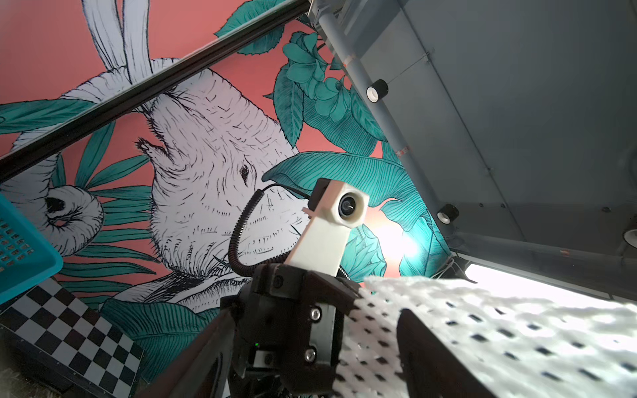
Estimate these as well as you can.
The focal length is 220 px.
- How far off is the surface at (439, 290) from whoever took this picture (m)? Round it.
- 0.11 m
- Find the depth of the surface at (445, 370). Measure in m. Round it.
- 0.06 m
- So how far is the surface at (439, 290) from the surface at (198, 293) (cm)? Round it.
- 69 cm
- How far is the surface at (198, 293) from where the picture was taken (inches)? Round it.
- 25 in
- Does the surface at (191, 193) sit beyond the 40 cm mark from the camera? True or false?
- true
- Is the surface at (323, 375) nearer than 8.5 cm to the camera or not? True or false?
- false
